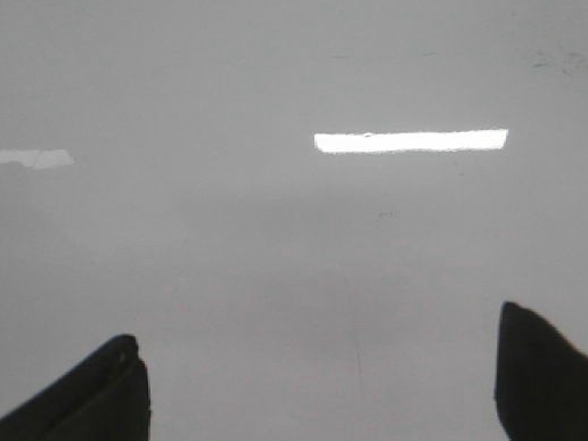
[request] How far does the hand need to go straight ahead to be even with the bare board @ (318, 253)? Reply in plain English.
[reply] The forward offset of the bare board @ (318, 253) from the gripper's fingertips along the approach axis is 23.4 centimetres.
[request] how much left or right till im lined up with the bare board @ (318, 253)
Reply in plain English.
[reply] Lining my fingers up with the bare board @ (318, 253) takes a sideways move of 0.2 centimetres to the left.
